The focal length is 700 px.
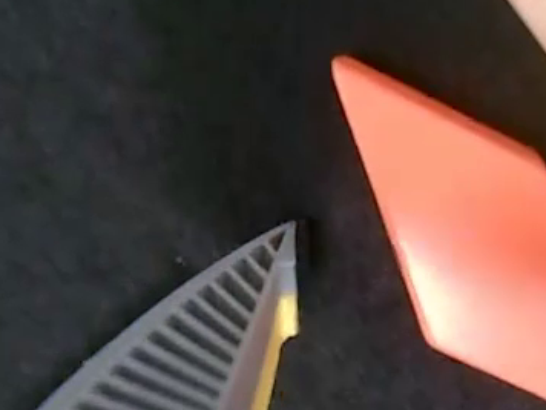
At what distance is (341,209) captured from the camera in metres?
0.115

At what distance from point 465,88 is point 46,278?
0.257 feet

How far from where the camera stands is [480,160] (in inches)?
4.02

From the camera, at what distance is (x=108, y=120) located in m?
0.113

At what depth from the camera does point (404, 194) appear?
107 mm

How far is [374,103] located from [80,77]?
4.6 centimetres

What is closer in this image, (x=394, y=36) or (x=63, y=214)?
(x=394, y=36)

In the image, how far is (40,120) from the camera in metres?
0.114

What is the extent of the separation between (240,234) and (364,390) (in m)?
0.039

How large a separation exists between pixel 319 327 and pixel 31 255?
0.168ft

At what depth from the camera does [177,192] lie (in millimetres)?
118

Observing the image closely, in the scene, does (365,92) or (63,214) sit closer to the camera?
(365,92)

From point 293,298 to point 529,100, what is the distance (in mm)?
48

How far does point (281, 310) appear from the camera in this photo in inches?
4.35

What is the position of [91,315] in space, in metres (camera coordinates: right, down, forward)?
(-0.032, 0.019, 0.130)

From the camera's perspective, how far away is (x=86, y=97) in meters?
0.112

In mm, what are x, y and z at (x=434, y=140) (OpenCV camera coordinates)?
(24, -9, 102)

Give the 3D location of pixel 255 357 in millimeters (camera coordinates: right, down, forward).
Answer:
(-2, 21, 101)

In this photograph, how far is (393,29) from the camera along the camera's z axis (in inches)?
3.92
